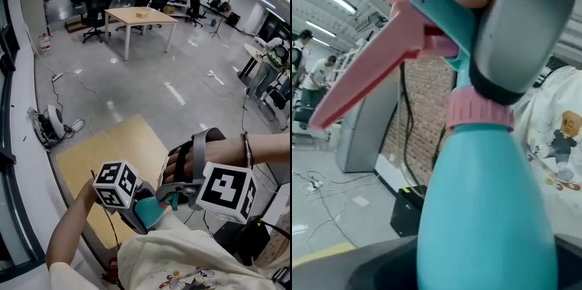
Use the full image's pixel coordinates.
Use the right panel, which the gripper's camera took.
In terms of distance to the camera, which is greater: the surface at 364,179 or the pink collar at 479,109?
The surface at 364,179 is the more distant one.
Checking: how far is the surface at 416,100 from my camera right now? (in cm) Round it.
I'd estimate 210 centimeters.
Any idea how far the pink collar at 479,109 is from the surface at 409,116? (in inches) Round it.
They're about 84 inches apart.
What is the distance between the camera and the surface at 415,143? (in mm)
The camera is 1980 millimeters from the surface at 415,143.
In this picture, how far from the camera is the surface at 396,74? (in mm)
Approximately 2457 millimeters.
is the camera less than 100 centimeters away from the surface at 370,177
nope
